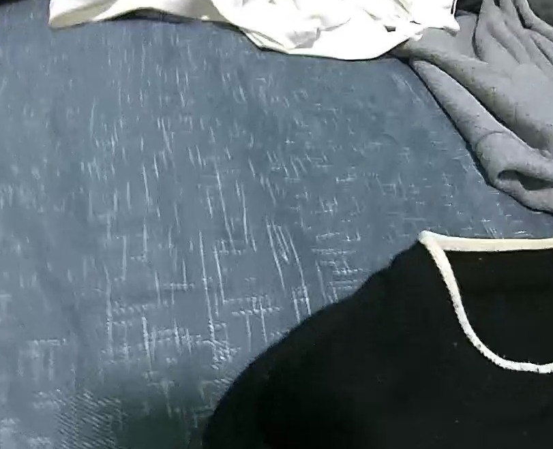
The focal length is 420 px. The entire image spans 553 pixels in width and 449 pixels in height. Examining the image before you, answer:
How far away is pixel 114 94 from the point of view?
0.762ft

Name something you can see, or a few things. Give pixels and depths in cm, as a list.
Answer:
- black sweater (497, 447): 12.0 cm
- blue bed sheet (20, 277): 14.4 cm

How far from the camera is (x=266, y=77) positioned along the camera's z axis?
0.891ft

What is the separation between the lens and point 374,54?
1.087 ft

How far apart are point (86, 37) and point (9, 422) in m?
0.28

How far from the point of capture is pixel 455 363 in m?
0.13

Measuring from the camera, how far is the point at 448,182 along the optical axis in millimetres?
240

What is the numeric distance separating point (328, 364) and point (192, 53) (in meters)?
0.24

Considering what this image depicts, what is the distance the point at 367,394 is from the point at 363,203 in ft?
0.36

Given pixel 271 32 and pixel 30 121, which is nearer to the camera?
pixel 30 121

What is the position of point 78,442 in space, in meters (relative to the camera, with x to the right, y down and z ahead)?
(-0.063, 0.067, 0.109)

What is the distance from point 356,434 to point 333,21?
32.7cm

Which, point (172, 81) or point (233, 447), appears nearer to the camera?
point (233, 447)

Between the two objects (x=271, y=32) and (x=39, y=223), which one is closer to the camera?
(x=39, y=223)

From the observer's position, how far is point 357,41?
33.4cm

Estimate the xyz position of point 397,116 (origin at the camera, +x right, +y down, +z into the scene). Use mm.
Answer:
(83, -77, 277)

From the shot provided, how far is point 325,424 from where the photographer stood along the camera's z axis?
107 mm

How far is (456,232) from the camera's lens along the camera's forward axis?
21.2 centimetres
